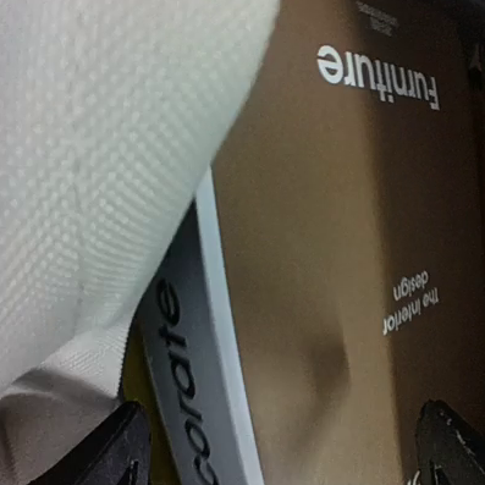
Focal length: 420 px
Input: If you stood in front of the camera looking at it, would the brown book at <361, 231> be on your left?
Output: yes
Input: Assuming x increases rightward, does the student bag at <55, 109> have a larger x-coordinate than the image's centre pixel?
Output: no
